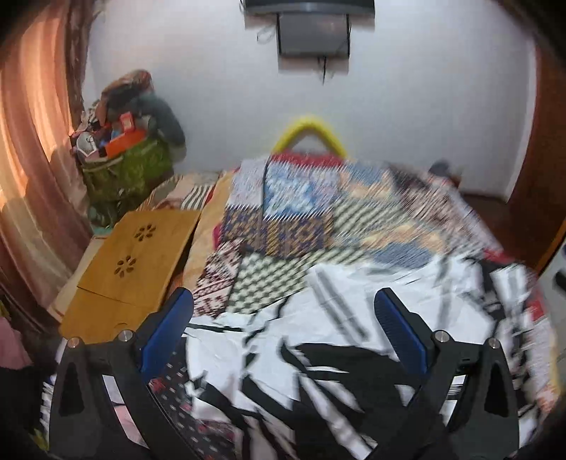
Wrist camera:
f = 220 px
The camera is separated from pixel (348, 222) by 49.0 cm.
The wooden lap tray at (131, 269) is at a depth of 46.0 cm.
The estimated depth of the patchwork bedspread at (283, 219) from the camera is 53.3 cm.
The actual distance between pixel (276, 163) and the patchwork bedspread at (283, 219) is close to 20.8 cm.
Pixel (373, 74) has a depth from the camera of 98.4 cm.
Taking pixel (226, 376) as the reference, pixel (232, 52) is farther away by 71.7 cm.
